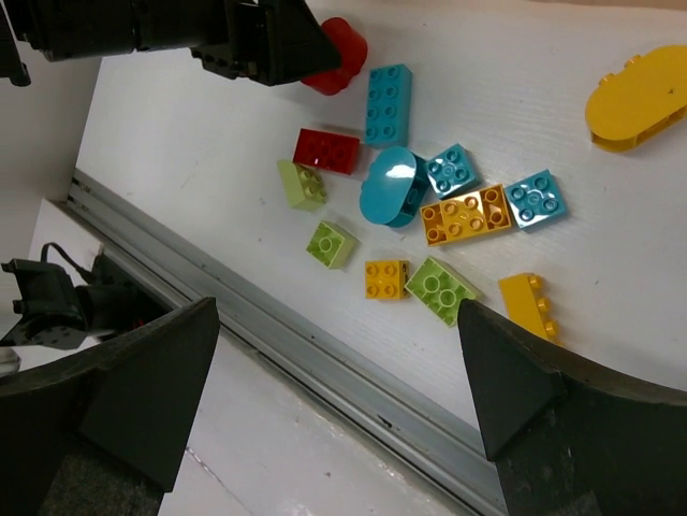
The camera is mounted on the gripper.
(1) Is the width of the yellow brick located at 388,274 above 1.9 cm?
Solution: yes
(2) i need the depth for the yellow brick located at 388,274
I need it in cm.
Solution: 33.7
